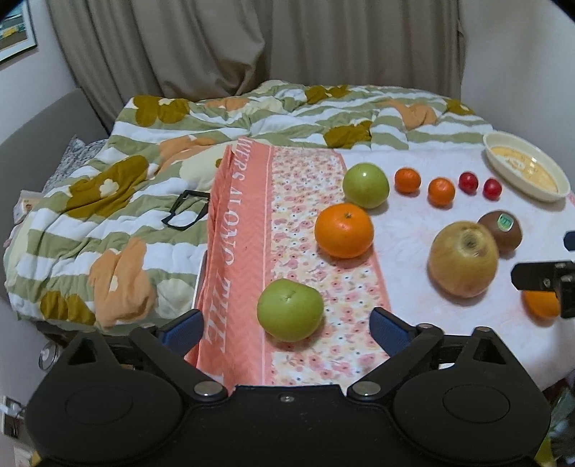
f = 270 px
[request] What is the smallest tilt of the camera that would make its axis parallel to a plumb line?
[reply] 44°
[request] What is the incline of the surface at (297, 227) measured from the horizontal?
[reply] 1°
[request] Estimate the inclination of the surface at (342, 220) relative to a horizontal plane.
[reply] 21°
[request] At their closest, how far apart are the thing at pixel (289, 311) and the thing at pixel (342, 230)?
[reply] 55 millimeters
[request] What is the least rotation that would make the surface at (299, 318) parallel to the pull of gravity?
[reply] 43°
